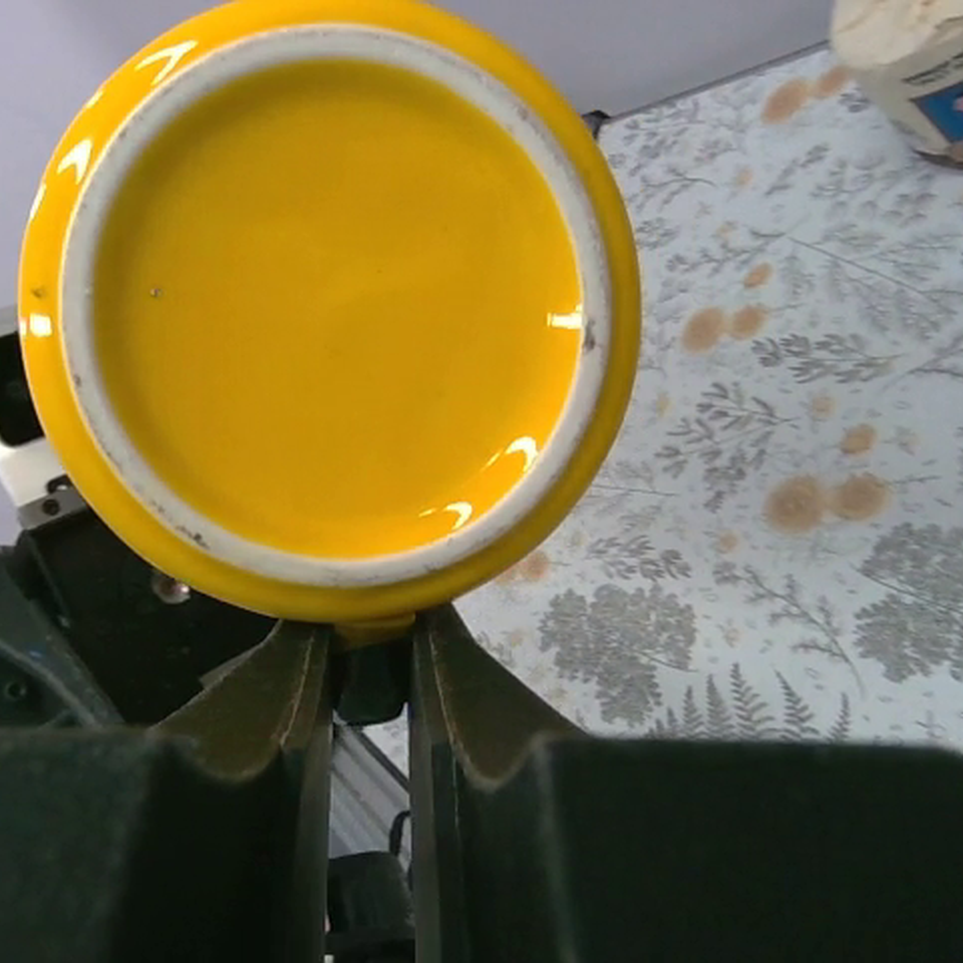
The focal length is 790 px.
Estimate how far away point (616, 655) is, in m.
0.59
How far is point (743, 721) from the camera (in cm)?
49.1
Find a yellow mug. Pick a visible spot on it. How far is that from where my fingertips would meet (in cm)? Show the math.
Where the fingertips would meet: at (376, 591), depth ≈ 14.9 cm
Yellow mug: at (328, 281), depth ≈ 9.9 cm
Forward = object depth − fingertip depth = 9.9 − 14.9 = -5.0 cm
Right of the fingertips ≈ -0.6 cm
Down from the fingertips ≈ -4.5 cm
Total distance = √(forward² + right² + down²) = √((-5.0)² + (-0.6)² + (-4.5)²) = 6.8 cm
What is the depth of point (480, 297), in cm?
10.1
